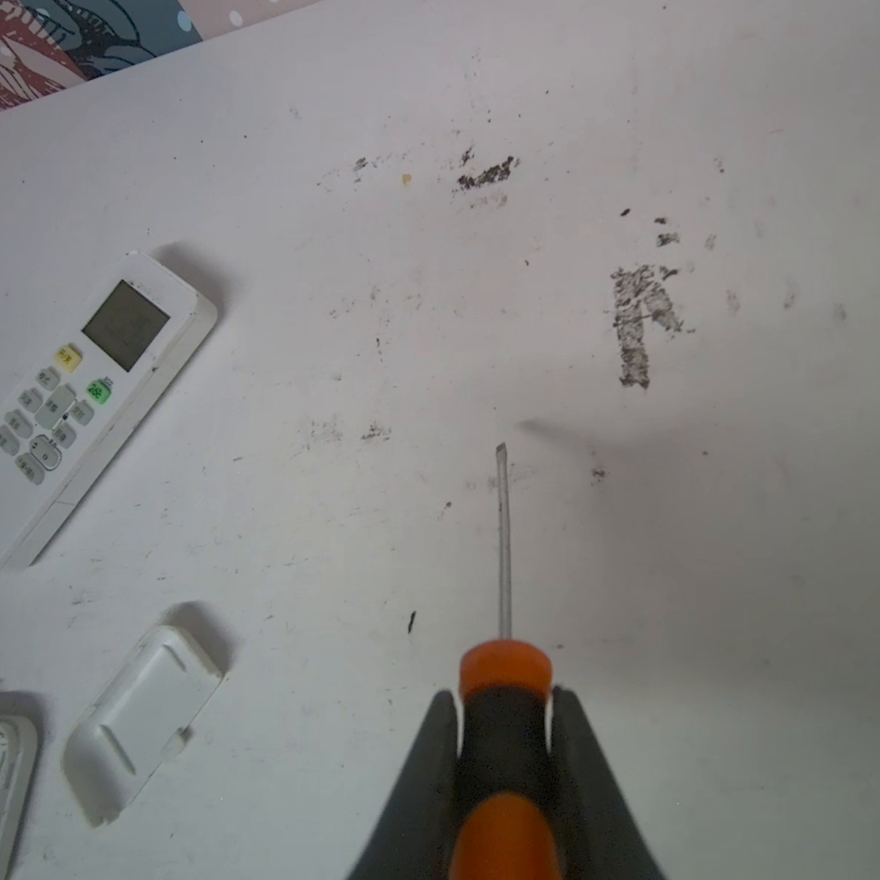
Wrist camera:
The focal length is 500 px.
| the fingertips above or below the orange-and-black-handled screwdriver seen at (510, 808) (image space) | above |
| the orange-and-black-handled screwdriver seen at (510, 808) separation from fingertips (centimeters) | 2 |
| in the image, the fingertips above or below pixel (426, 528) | below |
